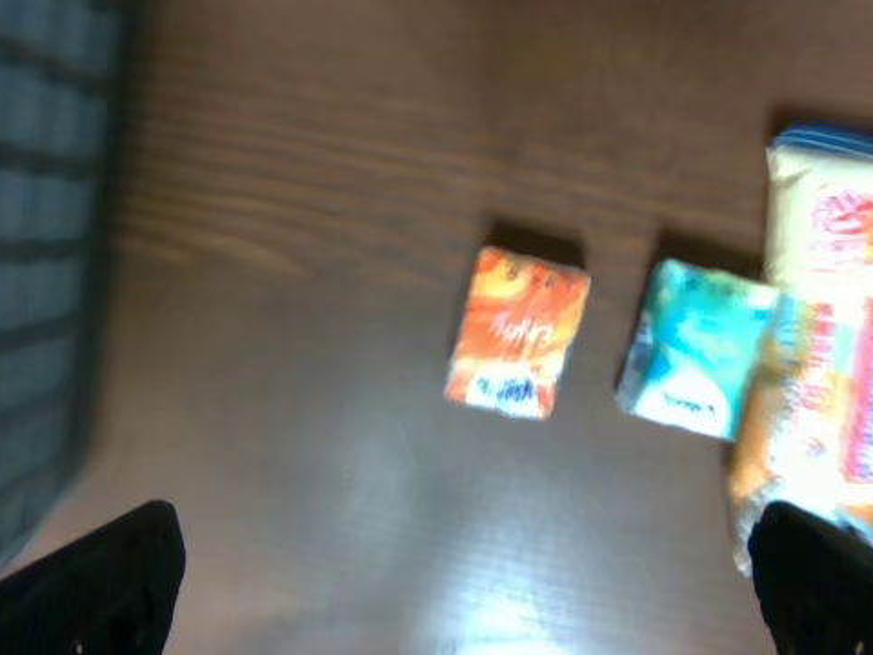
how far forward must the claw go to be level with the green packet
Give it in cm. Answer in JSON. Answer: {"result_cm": 16.9}
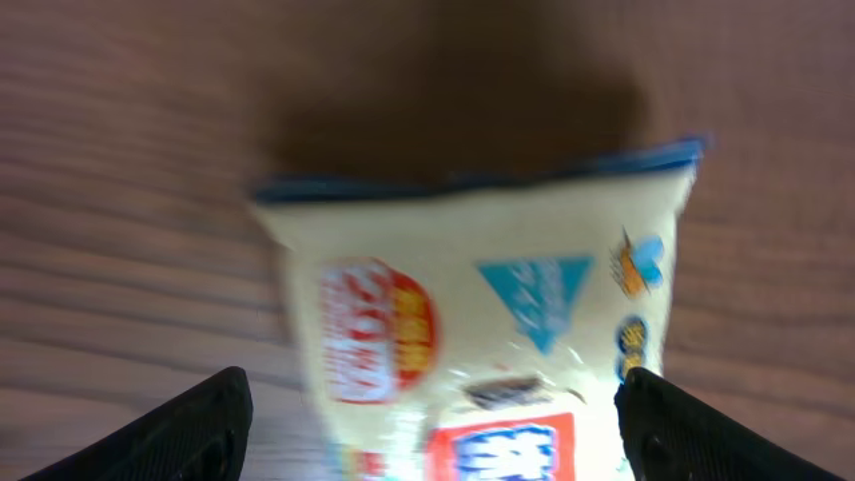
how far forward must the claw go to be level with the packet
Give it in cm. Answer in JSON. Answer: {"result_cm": 3.9}
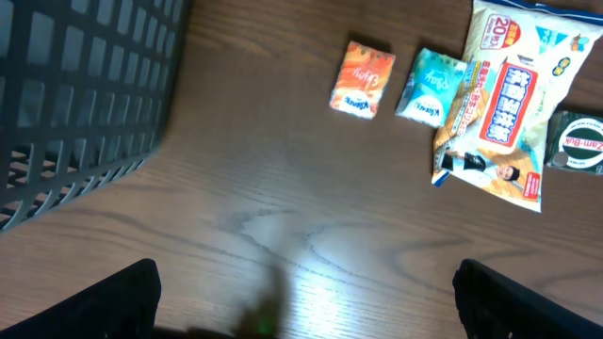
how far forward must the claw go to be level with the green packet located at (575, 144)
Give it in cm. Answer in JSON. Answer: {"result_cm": 24.6}
